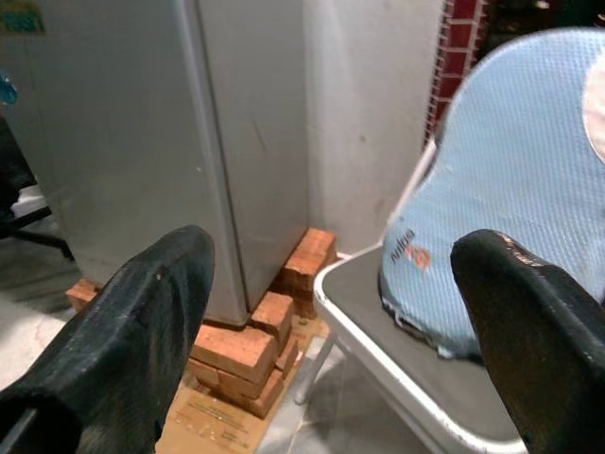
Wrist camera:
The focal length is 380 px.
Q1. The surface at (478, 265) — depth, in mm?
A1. 90

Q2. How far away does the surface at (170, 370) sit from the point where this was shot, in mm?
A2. 75

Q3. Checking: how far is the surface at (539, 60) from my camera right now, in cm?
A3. 53

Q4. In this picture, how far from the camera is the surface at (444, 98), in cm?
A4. 82

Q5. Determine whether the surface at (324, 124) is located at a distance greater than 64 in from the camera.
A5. No

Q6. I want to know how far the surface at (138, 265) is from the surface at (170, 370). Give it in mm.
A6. 22

